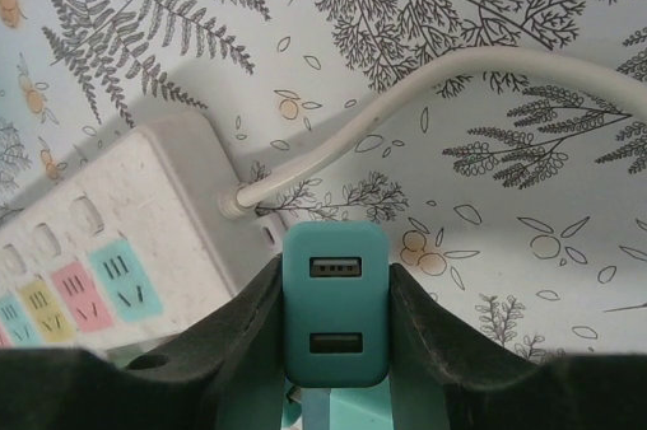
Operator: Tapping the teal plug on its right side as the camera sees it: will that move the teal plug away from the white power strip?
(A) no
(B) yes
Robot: (A) no
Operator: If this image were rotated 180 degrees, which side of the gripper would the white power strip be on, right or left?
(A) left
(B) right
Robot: (B) right
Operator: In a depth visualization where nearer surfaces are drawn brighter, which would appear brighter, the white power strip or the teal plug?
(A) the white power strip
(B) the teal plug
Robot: (B) the teal plug
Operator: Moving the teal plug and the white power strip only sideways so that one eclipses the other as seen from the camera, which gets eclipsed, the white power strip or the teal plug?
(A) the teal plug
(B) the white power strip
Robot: (B) the white power strip
